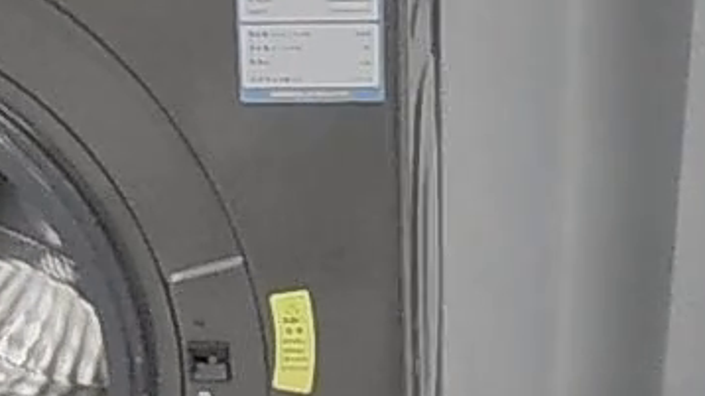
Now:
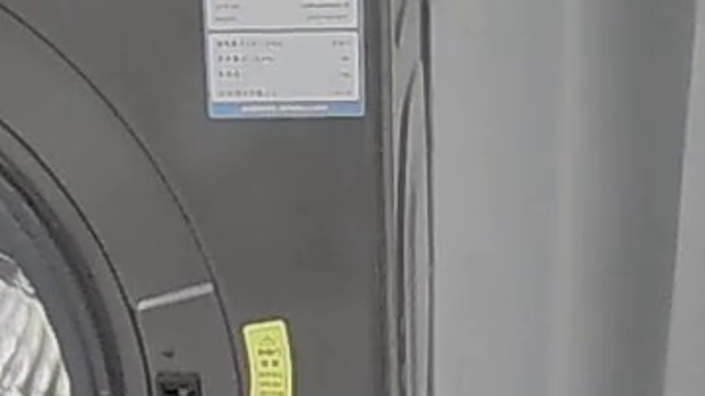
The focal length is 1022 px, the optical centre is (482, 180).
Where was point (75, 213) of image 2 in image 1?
[113, 190]
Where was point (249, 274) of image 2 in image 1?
[276, 248]
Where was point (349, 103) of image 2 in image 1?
[370, 90]
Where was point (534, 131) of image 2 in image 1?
[539, 124]
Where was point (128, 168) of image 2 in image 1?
[165, 149]
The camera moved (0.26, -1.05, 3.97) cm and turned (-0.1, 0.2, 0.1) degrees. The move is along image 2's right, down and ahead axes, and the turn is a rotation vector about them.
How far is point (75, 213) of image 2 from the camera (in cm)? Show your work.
Match in image 1: (113, 190)
Lens distortion: too large to triangulate
Depth by eye ~ 45.9 cm
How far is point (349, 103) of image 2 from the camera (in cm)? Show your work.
Match in image 1: (370, 90)
Lens distortion: small
With the camera's turn undone = (370, 90) rotated by (0.1, -0.2, -0.1) degrees = (366, 88)
Disparity in x = 366 - 349 = 17 px
Pixels from centre = 366 - 482 = -116 px
Depth = (focal length * move right - pixels from centre * move ahead) / disparity = (1022 * 0.26 - (-116) * 3.97) / 17 = (265.72 - (-460.52)) / 17 = 726.24 / 17 = 42.7 cm
